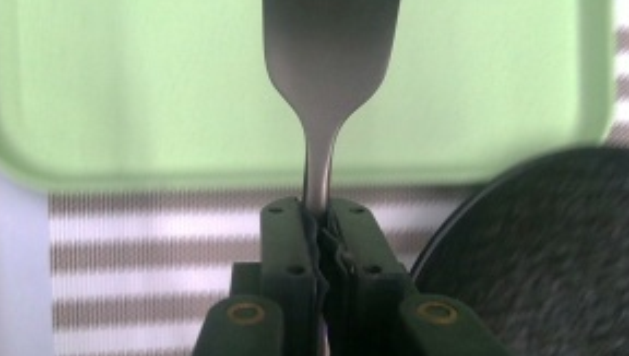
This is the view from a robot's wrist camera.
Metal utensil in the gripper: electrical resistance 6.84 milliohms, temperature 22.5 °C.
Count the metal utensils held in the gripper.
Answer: Just one.
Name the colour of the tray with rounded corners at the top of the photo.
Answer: The tray is light green.
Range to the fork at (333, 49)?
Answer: I'd estimate 102 millimetres.
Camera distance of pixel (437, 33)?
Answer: Roughly 221 millimetres.
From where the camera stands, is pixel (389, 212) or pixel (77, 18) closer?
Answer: Pixel (77, 18), I think.
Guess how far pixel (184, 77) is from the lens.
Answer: Roughly 191 millimetres from the viewpoint.
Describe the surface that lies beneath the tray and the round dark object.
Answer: They are on a striped mat with brownish-grey and white bands.
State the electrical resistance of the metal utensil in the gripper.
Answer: The metal utensil's electrical resistance is 6.84 milliohms.
